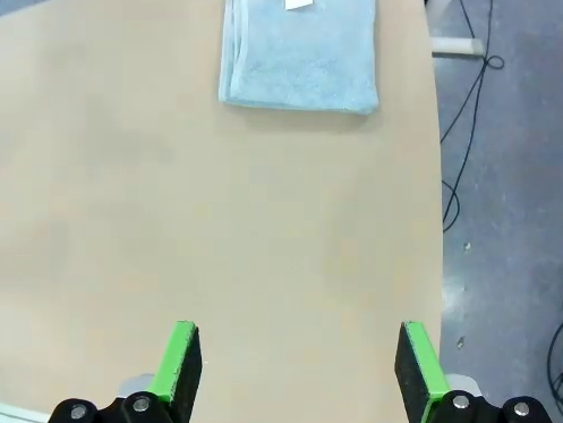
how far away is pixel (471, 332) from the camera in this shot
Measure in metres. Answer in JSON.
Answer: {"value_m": 1.290}
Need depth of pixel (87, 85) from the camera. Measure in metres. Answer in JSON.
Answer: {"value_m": 0.470}
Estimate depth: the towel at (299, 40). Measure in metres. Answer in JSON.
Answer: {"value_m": 0.429}
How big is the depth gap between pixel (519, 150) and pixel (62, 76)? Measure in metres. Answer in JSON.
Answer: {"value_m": 0.807}
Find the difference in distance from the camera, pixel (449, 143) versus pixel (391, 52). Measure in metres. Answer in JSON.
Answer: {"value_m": 0.863}
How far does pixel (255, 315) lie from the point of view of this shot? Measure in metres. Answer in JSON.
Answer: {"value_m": 0.449}
